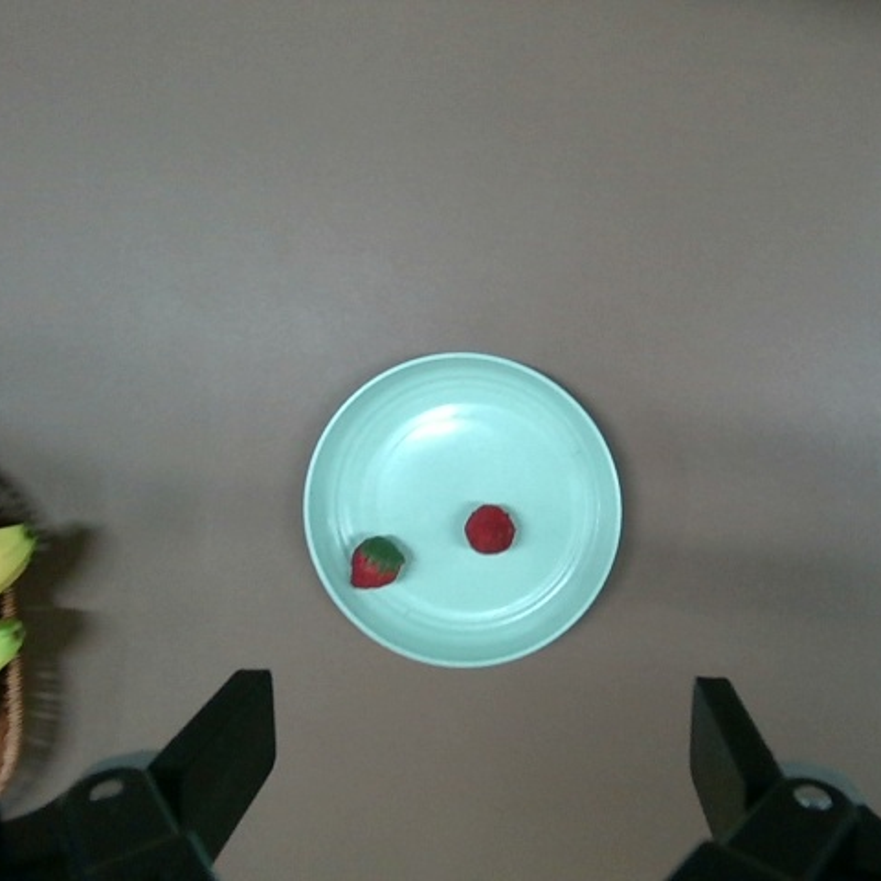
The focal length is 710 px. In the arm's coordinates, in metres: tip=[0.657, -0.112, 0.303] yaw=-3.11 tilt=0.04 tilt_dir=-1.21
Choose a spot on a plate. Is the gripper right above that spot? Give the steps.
Plate: at (452, 432)
Going straight down, the gripper lands at: (519, 521)
Gap right in the picture ≈ -0.042 m
Gap up in the picture ≈ 0.058 m
Picture right, in the arm's axes = (cos(yaw), sin(yaw)) = (cos(-3.11), sin(-3.11)) = (-1.000, -0.032)
Picture up, in the arm's axes = (-sin(yaw), cos(yaw)) = (0.032, -1.000)
Move = gap right × picture right + gap up × picture up = -0.042 × (-1.000, -0.032) + 0.058 × (0.032, -1.000) = (0.044, -0.057) m
Goal = tip + move = (0.657, -0.112) + (0.044, -0.057) = (0.701, -0.169) m
Distance to move = √(0.044² + (-0.057)²) = 0.072 m
Lined up (within 0.02 m)? 0.072 ≥ 0.02, so no
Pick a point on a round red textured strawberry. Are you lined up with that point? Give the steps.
Round red textured strawberry: at (489, 527)
Going straight down, the gripper lands at: (519, 521)
Gap right in the picture ≈ -0.019 m
Gap up in the picture ≈ -0.001 m
Picture right, in the arm's axes = (cos(yaw), sin(yaw)) = (cos(-3.11), sin(-3.11)) = (-1.000, -0.032)
Picture up, in the arm's axes = (-sin(yaw), cos(yaw)) = (0.032, -1.000)
Move = gap right × picture right + gap up × picture up = -0.019 × (-1.000, -0.032) + (-0.001) × (0.032, -1.000) = (0.019, 0.002) m
Goal = tip + move = (0.657, -0.112) + (0.019, 0.002) = (0.676, -0.110) m
Distance to move = √(0.019² + 0.002²) = 0.019 m
Lined up (within 0.02 m)? 0.019 < 0.02, so yes
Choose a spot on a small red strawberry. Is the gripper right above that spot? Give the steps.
Small red strawberry: at (379, 560)
Going straight down, the gripper lands at: (519, 521)
Gap right in the picture ≈ -0.088 m
Gap up in the picture ≈ -0.020 m
Picture right, in the arm's axes = (cos(yaw), sin(yaw)) = (cos(-3.11), sin(-3.11)) = (-1.000, -0.032)
Picture up, in the arm's axes = (-sin(yaw), cos(yaw)) = (0.032, -1.000)
Move = gap right × picture right + gap up × picture up = -0.088 × (-1.000, -0.032) + (-0.020) × (0.032, -1.000) = (0.087, 0.023) m
Goal = tip + move = (0.657, -0.112) + (0.087, 0.023) = (0.744, -0.089) m
Distance to move = √(0.087² + 0.023²) = 0.090 m
Lined up (within 0.02 m)? 0.090 ≥ 0.02, so no
